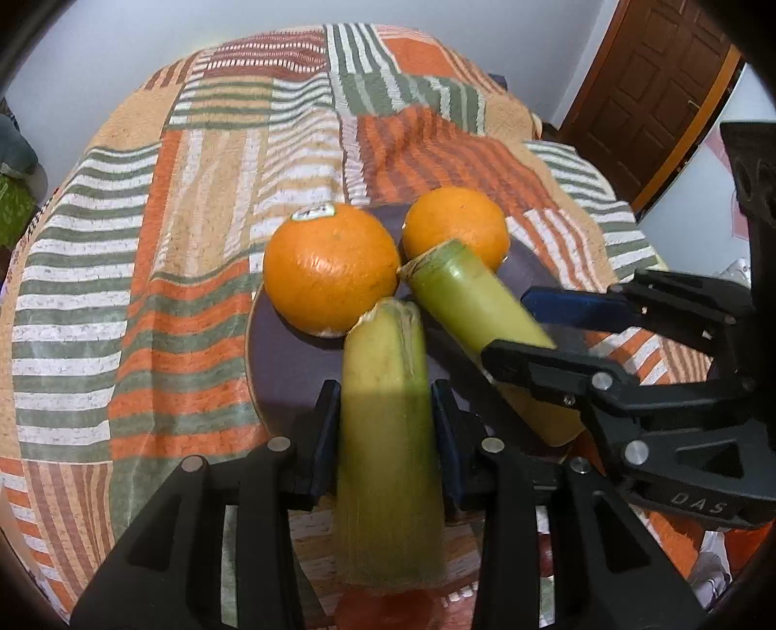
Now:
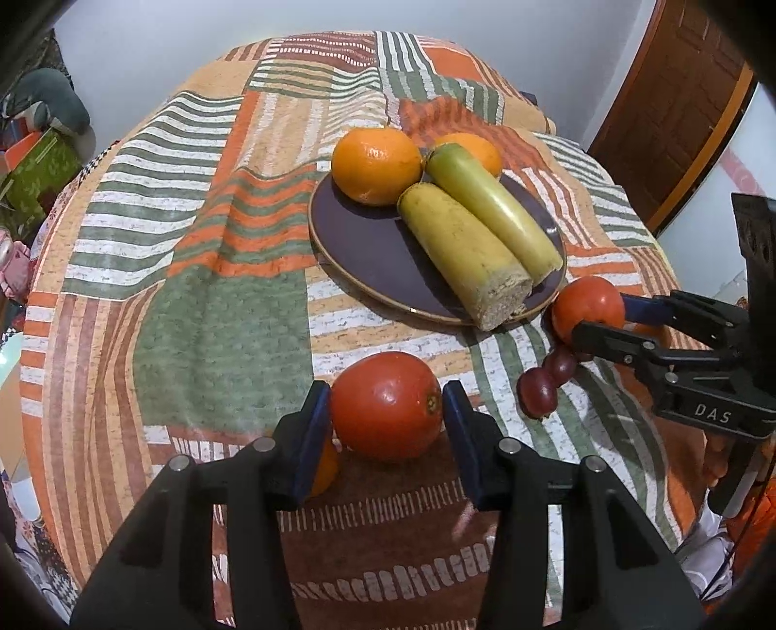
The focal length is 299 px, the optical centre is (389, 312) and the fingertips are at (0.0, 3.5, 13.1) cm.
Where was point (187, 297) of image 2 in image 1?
[140, 493]
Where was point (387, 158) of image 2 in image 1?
[340, 271]
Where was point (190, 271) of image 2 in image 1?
[133, 468]
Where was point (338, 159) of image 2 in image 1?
[273, 273]
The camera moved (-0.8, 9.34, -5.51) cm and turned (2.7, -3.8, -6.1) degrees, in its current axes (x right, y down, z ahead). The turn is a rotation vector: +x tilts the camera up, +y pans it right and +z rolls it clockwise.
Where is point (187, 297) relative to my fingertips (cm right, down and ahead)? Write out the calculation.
Match in image 1: (140, 493)
Lens distortion: too large to triangulate
Depth ≈ 14.6 cm
Right of the camera ≈ -11.8 cm
Down from the camera ≈ -0.9 cm
From the fingertips = (right, down, depth) − fingertips = (-11.8, -0.9, 14.6) − (0.0, 3.5, 13.1) = (-11.8, -4.4, 1.5) cm
Between the fingers? no
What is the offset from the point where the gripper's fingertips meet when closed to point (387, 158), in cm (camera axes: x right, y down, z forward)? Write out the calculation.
Match in image 1: (340, 271)
Lens distortion: too large to triangulate
Depth ≈ 17.8 cm
Right of the camera ≈ -0.1 cm
Down from the camera ≈ -10.1 cm
From the fingertips = (right, down, depth) − fingertips = (-0.1, -10.1, 17.8) − (0.0, 3.5, 13.1) = (-0.1, -13.6, 4.7) cm
Between the fingers? no
